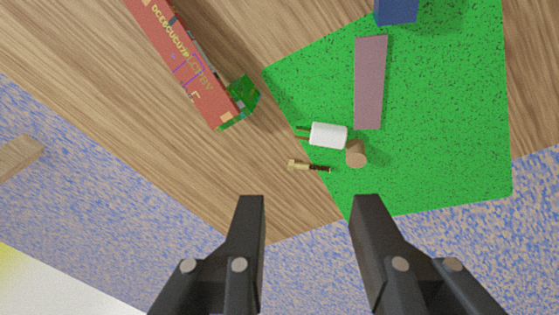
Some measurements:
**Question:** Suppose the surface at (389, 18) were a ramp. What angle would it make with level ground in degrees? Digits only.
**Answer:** 0

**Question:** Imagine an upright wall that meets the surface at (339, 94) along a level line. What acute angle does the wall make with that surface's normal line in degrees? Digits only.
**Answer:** 0

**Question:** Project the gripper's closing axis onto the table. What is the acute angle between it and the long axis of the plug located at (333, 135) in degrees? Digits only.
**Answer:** 5

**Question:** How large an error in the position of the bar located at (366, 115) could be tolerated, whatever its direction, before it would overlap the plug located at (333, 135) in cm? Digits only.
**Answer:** 0.8

